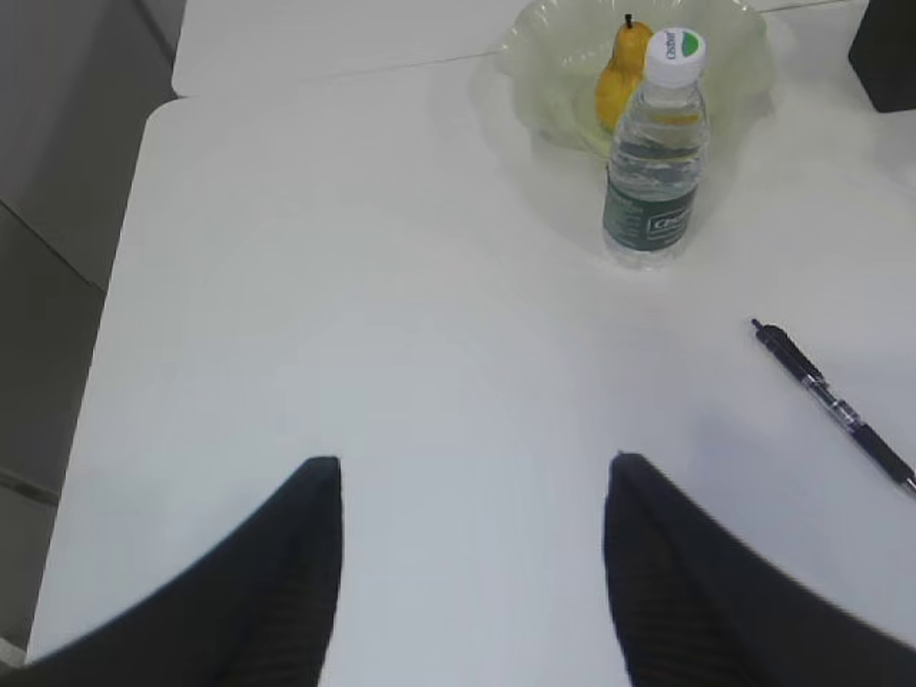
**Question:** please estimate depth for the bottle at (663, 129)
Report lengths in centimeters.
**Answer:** About 41.6 centimeters

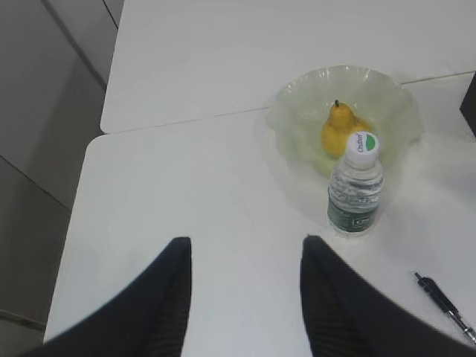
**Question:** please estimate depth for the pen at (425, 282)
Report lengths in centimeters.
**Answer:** About 43.7 centimeters

